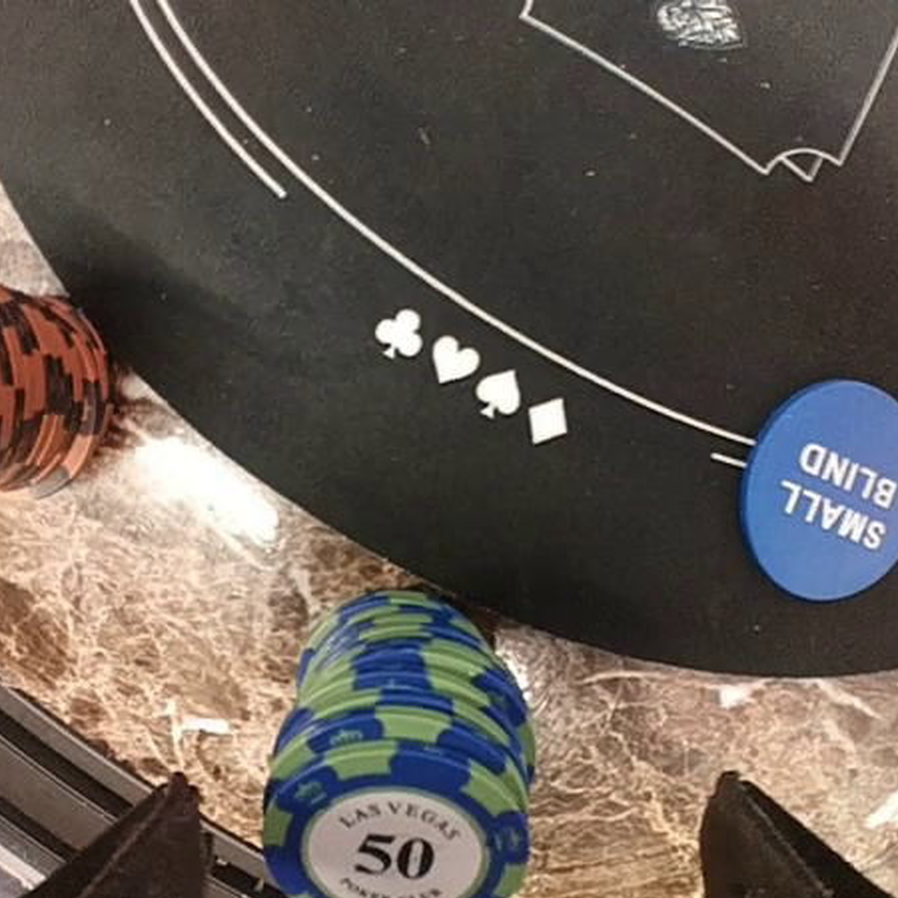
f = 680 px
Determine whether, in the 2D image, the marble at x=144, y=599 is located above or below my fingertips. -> Above
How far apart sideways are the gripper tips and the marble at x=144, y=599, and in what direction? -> Left 2.7 inches
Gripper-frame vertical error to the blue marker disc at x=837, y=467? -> Up 1.3 inches
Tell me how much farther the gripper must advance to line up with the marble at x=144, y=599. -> 2.0 inches
